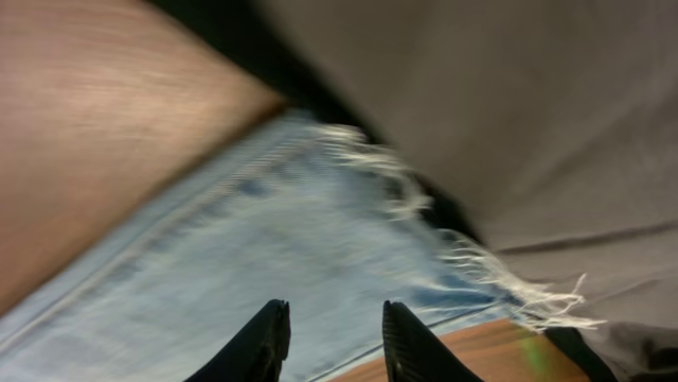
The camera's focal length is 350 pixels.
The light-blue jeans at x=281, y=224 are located 1.7 inches from the end effector's fingertips.
